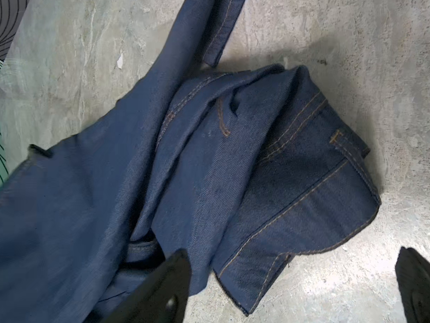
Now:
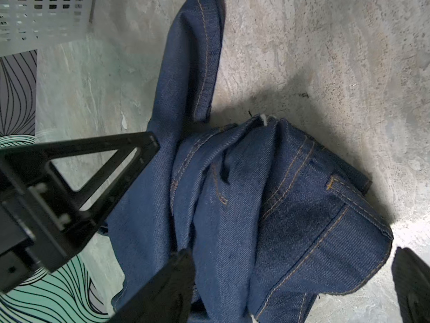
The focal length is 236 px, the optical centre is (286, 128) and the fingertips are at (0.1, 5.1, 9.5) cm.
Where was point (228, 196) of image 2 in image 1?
[232, 128]
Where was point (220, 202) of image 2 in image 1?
[221, 133]
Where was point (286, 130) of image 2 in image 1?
[304, 77]
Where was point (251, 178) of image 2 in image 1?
[261, 112]
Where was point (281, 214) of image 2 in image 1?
[277, 163]
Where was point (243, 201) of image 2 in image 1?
[247, 133]
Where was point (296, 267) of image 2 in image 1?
[282, 213]
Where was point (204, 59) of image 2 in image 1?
[227, 3]
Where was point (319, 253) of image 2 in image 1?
[309, 201]
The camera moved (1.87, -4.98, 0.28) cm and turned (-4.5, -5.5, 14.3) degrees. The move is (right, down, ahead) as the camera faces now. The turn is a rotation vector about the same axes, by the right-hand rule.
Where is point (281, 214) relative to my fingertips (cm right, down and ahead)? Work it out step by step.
Match in image 1: (277, 163)
Lens distortion: small
Corrected for the turn = (277, 163) rotated by (4.5, 5.5, -14.3) degrees = (306, 143)
Shift in y = 143 - 214 = -71 px
Pixels from centre = 143 - 128 = 15 px
Depth = (focal length · move down - pixels from centre · move ahead) / shift = (236 · (-4.98) - 15 · 0.28) / (-71) = (-1175.28 - 4.2) / (-71) = -1179.48 / (-71) = 16.6 cm
Right of the camera ≈ -0.3 cm
Down from the camera ≈ 5.6 cm
Offset = (right, down, depth) - fingertips = (-0.3, 5.6, 16.6) - (0.1, 5.1, 9.5) = (-0.4, 0.5, 7.1) cm
Between the fingers? no
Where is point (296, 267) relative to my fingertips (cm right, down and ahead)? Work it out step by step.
Match in image 1: (282, 213)
Lens distortion: small
Corrected for the turn = (282, 213) rotated by (4.5, 5.5, -14.3) degrees = (323, 189)
Shift in y = 189 - 267 = -78 px
Pixels from centre = 189 - 128 = 61 px
Depth = (focal length · move down - pixels from centre · move ahead) / shift = (236 · (-4.98) - 61 · 0.28) / (-78) = (-1175.28 - 17.08) / (-78) = -1192.36 / (-78) = 15.3 cm
Right of the camera ≈ 0.6 cm
Down from the camera ≈ 8.4 cm
Offset = (right, down, depth) - fingertips = (0.6, 8.4, 15.3) - (0.1, 5.1, 9.5) = (0.5, 3.3, 5.8) cm
Between the fingers? no
